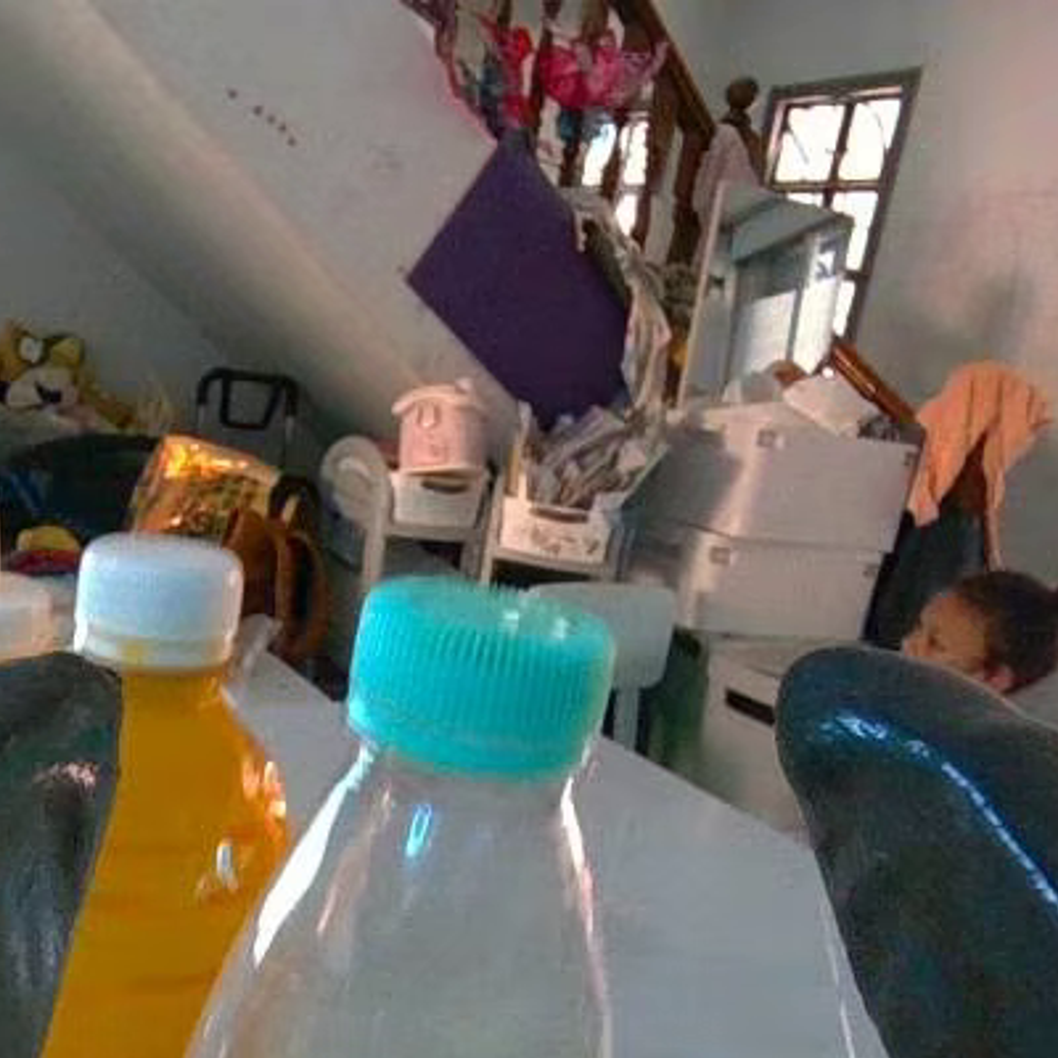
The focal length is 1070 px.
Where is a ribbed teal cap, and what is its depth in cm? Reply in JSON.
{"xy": [477, 681], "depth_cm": 11.6}
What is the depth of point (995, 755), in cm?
7.3
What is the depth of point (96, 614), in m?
0.18
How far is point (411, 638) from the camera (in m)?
0.12
